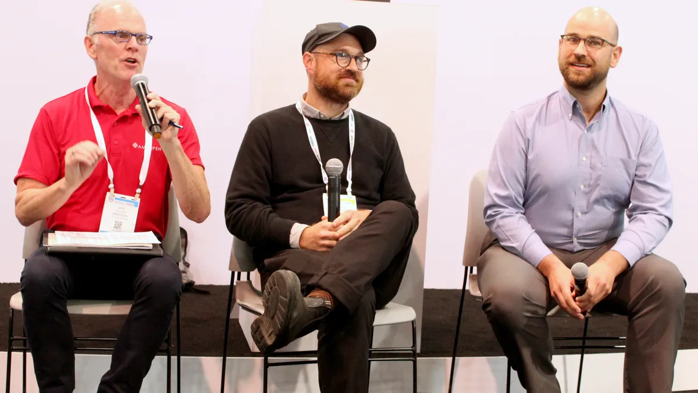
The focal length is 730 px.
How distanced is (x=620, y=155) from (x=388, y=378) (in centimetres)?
133

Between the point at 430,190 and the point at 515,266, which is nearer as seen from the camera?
the point at 515,266

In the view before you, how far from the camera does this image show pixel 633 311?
244cm

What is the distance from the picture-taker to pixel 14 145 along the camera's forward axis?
4289 mm

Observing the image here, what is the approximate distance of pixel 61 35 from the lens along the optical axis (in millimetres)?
4270

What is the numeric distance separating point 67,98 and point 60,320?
86 centimetres

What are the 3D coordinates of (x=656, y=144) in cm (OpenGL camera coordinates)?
(117, 20, -277)

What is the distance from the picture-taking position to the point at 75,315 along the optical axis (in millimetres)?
3859

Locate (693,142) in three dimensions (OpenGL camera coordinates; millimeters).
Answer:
(2296, 357, -4867)

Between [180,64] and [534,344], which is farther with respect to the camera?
[180,64]

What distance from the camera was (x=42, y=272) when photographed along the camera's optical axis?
7.49ft

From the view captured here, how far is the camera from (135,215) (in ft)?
8.43

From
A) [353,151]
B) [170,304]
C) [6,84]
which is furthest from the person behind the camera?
[6,84]

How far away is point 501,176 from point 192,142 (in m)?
1.16

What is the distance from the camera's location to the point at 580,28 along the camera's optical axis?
2.76 m

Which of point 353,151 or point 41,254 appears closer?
point 41,254

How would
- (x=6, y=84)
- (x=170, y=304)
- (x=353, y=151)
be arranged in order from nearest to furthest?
(x=170, y=304)
(x=353, y=151)
(x=6, y=84)

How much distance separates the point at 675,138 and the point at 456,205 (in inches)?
60.7

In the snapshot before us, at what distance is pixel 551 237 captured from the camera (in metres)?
2.73

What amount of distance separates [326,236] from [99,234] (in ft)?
2.49

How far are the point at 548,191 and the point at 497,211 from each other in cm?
21

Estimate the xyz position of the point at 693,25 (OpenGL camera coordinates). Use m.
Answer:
(2.24, 1.11, -4.76)

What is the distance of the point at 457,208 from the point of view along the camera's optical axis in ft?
15.5
